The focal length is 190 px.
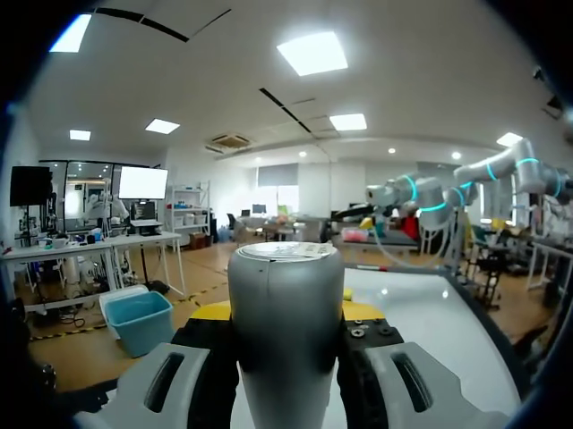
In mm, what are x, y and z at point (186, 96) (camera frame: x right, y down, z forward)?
(-1497, -1800, 1970)

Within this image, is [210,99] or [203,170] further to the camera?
[203,170]

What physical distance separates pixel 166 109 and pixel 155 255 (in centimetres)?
283.5

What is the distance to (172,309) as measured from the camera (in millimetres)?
1046

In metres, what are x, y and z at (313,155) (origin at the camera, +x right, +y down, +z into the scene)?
(0.590, -1.726, 4.704)

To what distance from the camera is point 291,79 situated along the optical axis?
189.1 centimetres

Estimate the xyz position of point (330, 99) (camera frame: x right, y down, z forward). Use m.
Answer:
(0.590, -1.813, 2.358)

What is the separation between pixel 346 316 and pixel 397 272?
0.767m

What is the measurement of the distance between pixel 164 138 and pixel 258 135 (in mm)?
2161

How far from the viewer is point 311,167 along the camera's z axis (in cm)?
497.9

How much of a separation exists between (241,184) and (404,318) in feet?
19.031

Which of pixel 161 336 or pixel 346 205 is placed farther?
pixel 346 205

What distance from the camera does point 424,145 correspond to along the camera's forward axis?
3.199 metres

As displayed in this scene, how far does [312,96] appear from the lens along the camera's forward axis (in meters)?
2.318

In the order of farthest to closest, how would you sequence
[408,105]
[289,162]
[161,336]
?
[289,162]
[408,105]
[161,336]

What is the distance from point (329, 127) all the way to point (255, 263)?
3876mm

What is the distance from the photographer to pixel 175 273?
2.446 metres

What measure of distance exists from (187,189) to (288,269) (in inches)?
195.45

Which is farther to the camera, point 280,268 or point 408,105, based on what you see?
point 408,105

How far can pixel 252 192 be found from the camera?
599.4cm

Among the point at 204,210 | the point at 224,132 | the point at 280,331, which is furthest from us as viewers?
the point at 204,210

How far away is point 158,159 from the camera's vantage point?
398.7 centimetres

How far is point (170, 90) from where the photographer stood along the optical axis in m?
1.729
